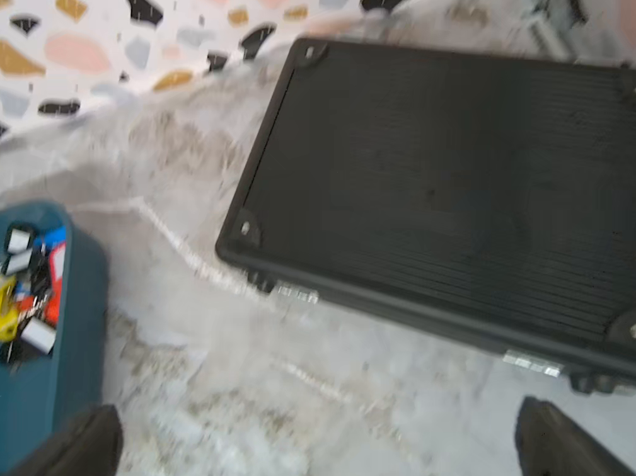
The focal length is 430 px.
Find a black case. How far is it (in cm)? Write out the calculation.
Position in the image: (457, 189)
Edges: (445, 336), (471, 55)
Size in pixels = √((471 − 445)² + (336 − 55)²) = 282 px
Actual size ≈ 19.9 cm
Depth = focal length × actual size ÷ size in pixels = 430 × 19.9 ÷ 282 = 30.3 cm
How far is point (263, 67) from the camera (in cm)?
46.4
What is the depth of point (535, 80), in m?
0.314
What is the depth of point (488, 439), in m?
0.282
